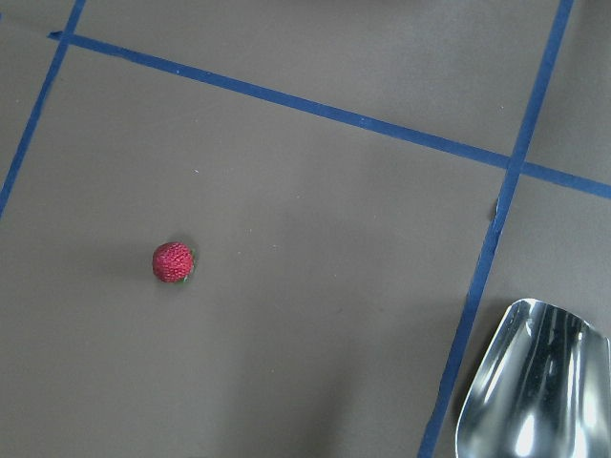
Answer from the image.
<question>What's the depth of the surface at (465, 26) in this frame (m)?</question>
<answer>0.354 meters</answer>
<question>What's the depth of the surface at (321, 405) in this frame (m)?</question>
<answer>0.337 meters</answer>
<question>What's the depth of the surface at (15, 91) in this frame (m)?</question>
<answer>0.395 meters</answer>
<question>What's the depth of the surface at (565, 123) in this frame (m)?</question>
<answer>0.338 meters</answer>
<question>What's the depth of the surface at (115, 319) in this frame (m)?</question>
<answer>0.362 meters</answer>
<question>What's the depth of the surface at (495, 437) in this frame (m)?</question>
<answer>0.301 meters</answer>
